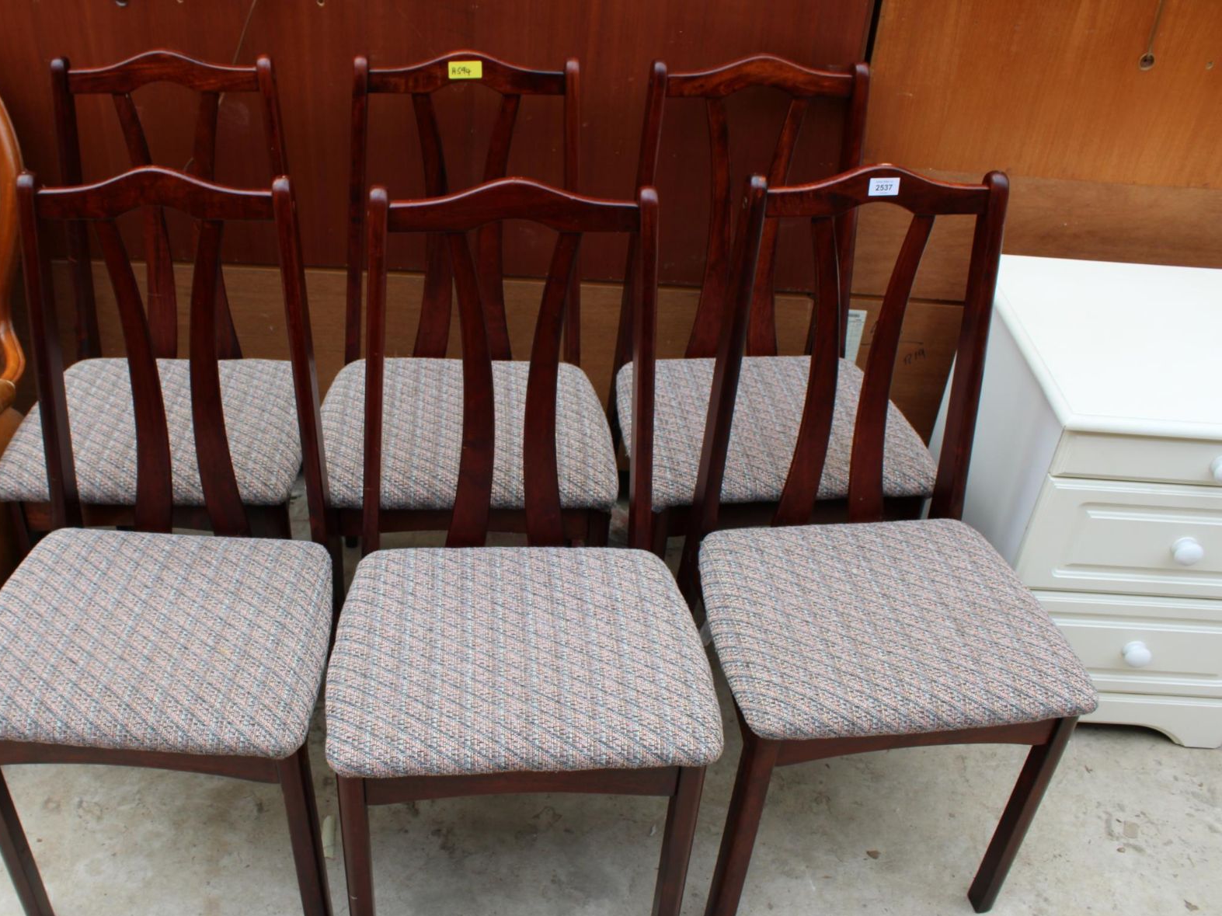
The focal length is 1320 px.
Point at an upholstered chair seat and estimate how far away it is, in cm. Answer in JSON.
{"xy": [882, 632], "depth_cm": 164.9}
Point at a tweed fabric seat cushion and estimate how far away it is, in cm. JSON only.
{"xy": [150, 646], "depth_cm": 162.8}
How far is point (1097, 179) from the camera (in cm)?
225.0
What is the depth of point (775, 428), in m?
1.997
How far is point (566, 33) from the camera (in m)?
2.201
